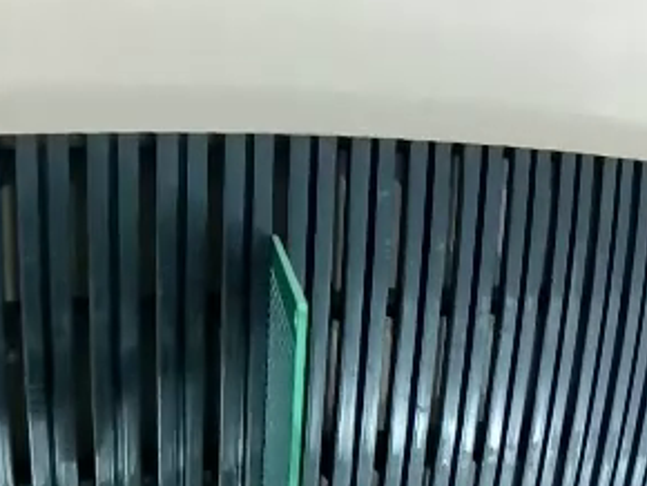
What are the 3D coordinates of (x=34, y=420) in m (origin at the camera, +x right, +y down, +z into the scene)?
(-0.069, 0.042, 0.178)

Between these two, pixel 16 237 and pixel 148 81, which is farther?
pixel 148 81

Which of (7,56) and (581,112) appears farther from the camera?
(581,112)

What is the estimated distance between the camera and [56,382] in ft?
0.58

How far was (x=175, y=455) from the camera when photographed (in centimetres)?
19.2

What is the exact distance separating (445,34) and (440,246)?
6.4 cm

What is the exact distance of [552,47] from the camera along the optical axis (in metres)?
0.24

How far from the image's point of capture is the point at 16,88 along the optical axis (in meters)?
0.19

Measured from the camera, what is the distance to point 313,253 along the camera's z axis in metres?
0.20

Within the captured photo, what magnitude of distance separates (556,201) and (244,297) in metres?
0.09

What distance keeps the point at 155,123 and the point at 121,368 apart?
63 mm

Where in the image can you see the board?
(286, 475)

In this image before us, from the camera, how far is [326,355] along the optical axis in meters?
0.20

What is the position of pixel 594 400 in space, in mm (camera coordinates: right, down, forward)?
(86, 47, 239)

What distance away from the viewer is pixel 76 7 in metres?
0.19

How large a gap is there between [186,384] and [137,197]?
0.157ft

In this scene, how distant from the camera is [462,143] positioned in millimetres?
210

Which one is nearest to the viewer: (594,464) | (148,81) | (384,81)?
(148,81)
